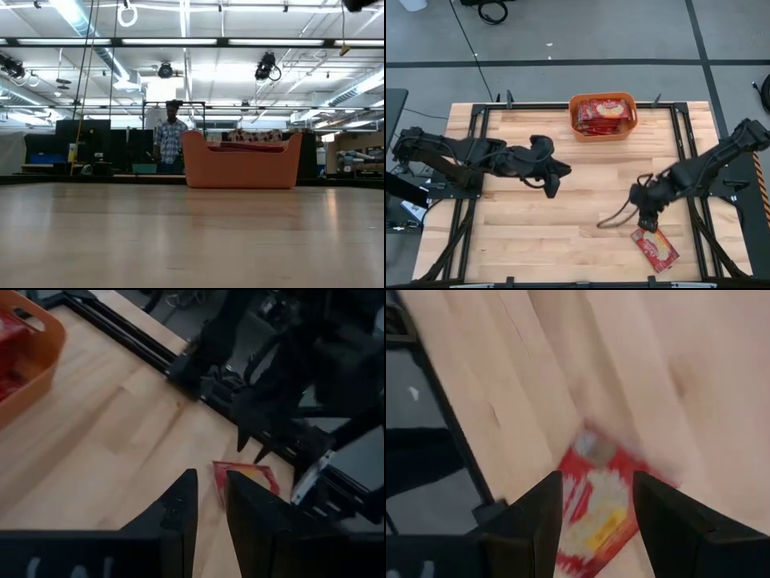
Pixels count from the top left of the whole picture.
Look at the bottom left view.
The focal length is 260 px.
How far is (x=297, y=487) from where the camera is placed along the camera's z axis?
64.2 centimetres

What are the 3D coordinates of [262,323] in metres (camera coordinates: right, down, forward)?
(0.857, -1.345, 3.151)

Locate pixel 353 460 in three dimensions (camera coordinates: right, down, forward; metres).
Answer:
(1.629, 0.271, 2.612)

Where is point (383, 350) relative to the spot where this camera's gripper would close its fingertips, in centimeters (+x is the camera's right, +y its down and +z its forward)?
(17.2, -10.0, 13.7)

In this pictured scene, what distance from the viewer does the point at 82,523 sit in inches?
15.36

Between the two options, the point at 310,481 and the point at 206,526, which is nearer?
the point at 206,526

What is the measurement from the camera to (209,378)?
26.22 inches

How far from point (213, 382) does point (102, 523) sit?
433mm

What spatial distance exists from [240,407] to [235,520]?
0.240m

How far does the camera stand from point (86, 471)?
434 millimetres

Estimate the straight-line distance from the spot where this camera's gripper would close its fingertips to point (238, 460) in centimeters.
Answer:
52.5

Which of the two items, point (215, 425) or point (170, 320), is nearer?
point (215, 425)

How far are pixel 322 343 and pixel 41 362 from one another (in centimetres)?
47.2

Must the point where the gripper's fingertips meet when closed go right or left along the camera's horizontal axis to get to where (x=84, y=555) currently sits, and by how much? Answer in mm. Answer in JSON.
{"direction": "left", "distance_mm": 23}

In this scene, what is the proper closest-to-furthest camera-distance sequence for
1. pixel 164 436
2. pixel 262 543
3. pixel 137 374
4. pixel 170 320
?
pixel 262 543 → pixel 164 436 → pixel 137 374 → pixel 170 320

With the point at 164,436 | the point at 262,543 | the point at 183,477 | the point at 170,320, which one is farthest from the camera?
the point at 170,320

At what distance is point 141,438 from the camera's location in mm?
524

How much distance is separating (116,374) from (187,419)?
0.194 meters

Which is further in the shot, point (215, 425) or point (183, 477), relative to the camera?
point (215, 425)

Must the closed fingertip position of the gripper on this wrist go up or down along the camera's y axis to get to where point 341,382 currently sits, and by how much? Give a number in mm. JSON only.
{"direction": "up", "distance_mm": 70}

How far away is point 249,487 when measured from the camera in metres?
0.085

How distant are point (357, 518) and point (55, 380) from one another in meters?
0.832

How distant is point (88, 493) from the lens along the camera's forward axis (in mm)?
418

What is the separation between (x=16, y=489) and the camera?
0.372 metres

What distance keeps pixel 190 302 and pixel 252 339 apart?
83.2cm

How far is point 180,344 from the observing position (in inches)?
30.22

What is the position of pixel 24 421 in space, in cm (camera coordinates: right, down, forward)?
(-28.4, -2.2, 43.3)
